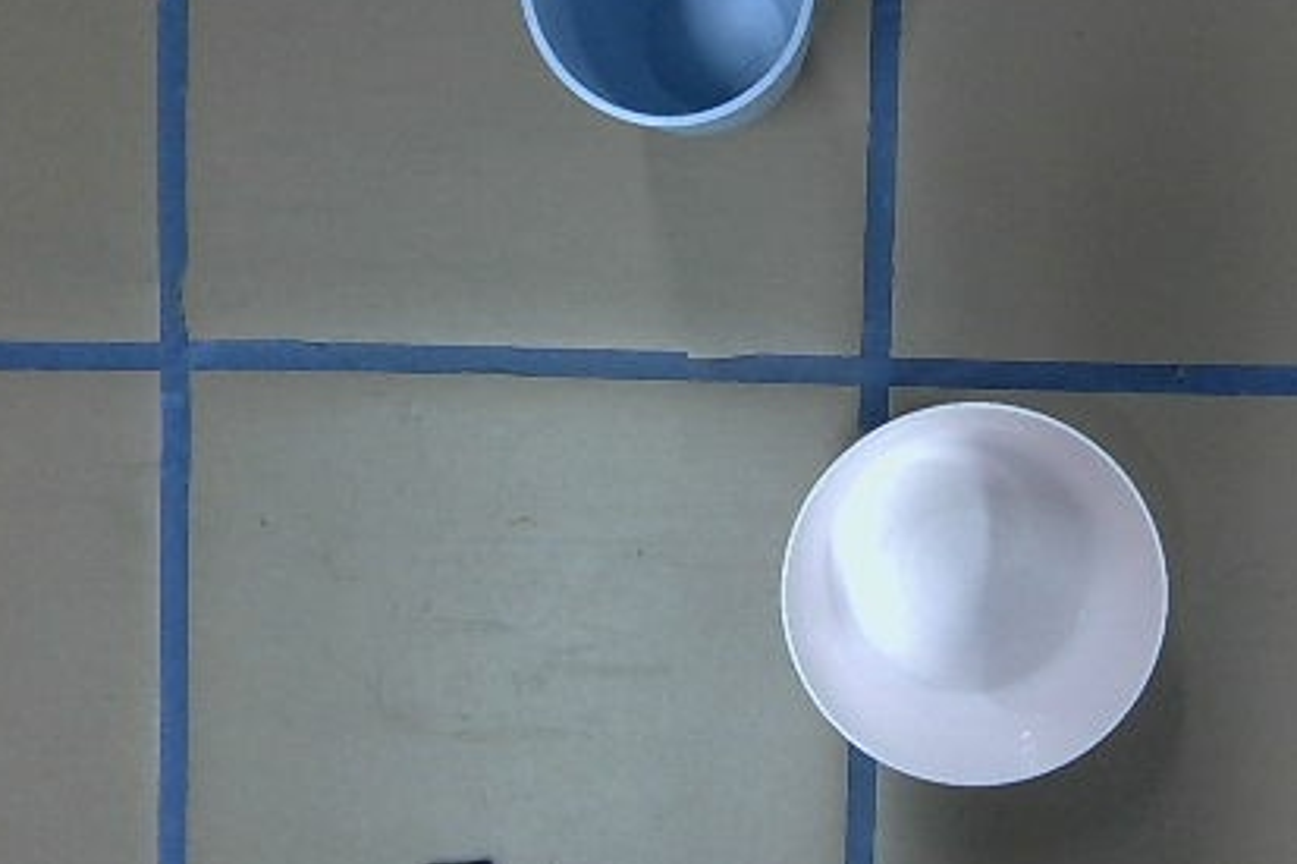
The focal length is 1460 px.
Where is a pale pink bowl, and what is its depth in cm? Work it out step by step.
Location: (975, 595)
Endpoints: (780, 595), (1172, 595)
Apparent size = 1172 - 780 = 392 px
Actual size ≈ 12.1 cm
Depth = focal length × actual size / apparent size = 1460 × 12.1 / 392 = 45.1 cm
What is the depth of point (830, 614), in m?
0.478
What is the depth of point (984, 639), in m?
0.482
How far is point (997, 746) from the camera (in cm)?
45.6
